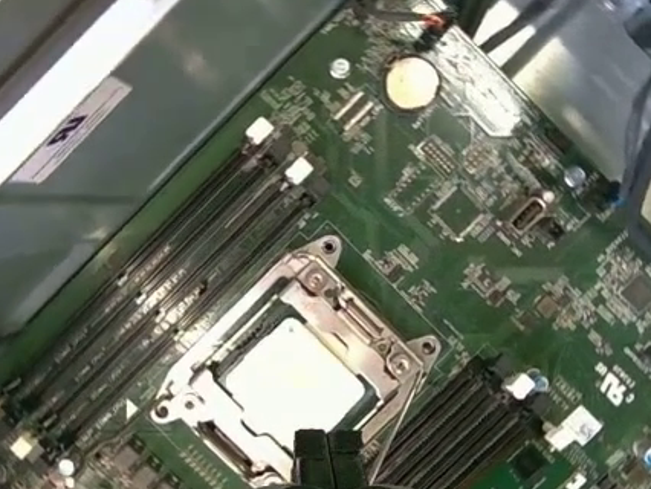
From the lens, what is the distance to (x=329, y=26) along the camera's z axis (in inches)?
9.16

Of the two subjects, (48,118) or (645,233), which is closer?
(48,118)

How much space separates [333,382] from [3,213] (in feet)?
0.466

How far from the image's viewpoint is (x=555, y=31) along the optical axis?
252 mm

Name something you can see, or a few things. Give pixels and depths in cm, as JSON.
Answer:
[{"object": "cpu", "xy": [291, 378], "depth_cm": 23.5}, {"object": "grey case wall", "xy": [35, 80], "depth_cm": 8.6}]

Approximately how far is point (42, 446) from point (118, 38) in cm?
19.2

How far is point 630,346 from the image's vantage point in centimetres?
24.9

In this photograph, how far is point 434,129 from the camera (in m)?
0.238

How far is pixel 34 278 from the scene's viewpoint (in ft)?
0.669

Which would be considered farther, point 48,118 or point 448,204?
point 448,204

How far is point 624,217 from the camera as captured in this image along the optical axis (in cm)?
24.5

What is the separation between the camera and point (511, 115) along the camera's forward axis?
240 mm

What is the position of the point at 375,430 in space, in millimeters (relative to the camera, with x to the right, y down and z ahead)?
(19, 73, 243)

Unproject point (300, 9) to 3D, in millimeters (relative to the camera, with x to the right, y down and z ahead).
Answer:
(-8, -78, 197)

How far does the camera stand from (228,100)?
0.722ft

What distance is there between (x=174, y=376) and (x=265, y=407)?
3.8 cm
